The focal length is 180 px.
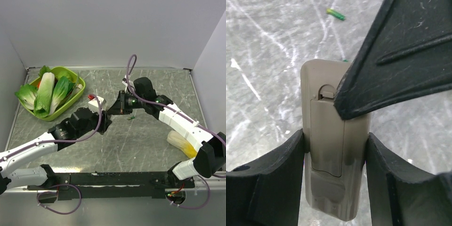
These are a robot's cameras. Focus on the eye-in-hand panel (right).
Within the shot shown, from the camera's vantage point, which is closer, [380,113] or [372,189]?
[372,189]

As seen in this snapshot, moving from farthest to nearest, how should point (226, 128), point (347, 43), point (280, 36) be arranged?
point (347, 43) > point (280, 36) > point (226, 128)

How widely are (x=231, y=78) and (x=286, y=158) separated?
31.2cm

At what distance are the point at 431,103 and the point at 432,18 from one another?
37.1 cm

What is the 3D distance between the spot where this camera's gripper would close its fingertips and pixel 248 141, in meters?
0.228

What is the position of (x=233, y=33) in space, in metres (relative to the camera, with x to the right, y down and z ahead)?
(-0.206, -0.155, 0.364)

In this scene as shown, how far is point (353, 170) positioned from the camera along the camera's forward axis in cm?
13.5

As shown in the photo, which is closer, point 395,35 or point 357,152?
point 395,35

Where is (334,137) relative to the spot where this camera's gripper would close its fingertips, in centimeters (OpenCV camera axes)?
(-0.2, -0.2, -2.2)

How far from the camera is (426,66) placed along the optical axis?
0.293 feet

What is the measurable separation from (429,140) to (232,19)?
0.473 m

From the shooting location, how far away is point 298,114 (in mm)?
345

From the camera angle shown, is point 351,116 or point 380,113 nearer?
point 351,116

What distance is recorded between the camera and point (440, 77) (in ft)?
0.295

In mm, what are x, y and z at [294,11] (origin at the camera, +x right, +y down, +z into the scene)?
(-97, -222, 406)

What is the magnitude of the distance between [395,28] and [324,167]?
10.5 cm

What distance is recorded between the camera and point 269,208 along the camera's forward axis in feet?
0.241

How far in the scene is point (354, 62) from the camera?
0.095 m

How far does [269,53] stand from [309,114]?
292mm

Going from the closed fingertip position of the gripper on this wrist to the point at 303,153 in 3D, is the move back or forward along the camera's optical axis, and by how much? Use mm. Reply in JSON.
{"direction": "back", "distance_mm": 20}

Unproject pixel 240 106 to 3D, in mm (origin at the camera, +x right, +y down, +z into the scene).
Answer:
(-173, -11, 329)

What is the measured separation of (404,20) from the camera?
84 millimetres

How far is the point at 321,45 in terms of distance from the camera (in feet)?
1.302

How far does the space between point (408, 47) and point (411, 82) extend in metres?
0.017

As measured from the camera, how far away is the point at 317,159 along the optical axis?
13.9cm

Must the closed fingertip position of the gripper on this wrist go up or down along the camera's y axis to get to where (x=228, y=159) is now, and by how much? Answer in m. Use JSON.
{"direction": "down", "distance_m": 0.057}

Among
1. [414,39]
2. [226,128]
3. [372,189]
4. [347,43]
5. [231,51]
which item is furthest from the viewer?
[347,43]
